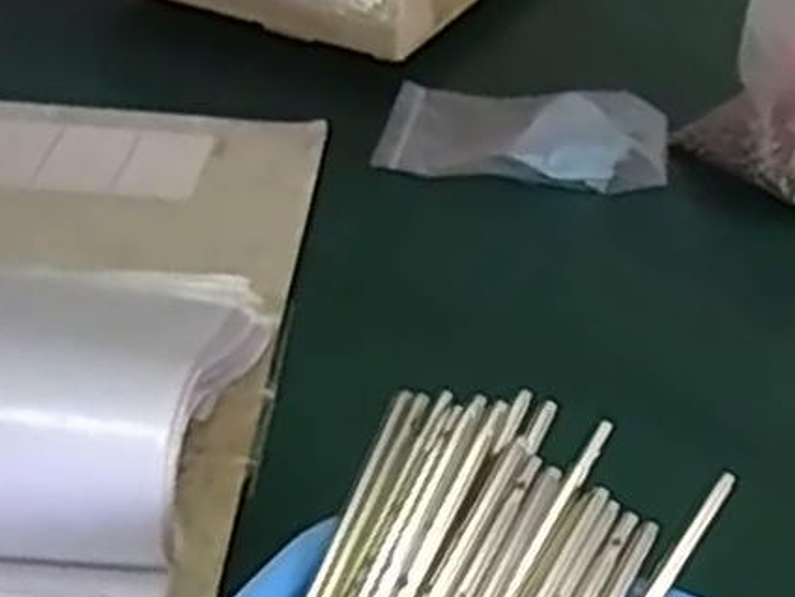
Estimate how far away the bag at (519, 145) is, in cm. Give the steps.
Opposite edges: (382, 130), (669, 144)
Real size ≈ 18.9 cm
Apparent size = √((669 - 382)² + (144 - 130)²) = 287 px
Focal length ≈ 1230 px
Depth = focal length × real size / apparent size = 1230 × 18.9 / 287 = 81.0 cm
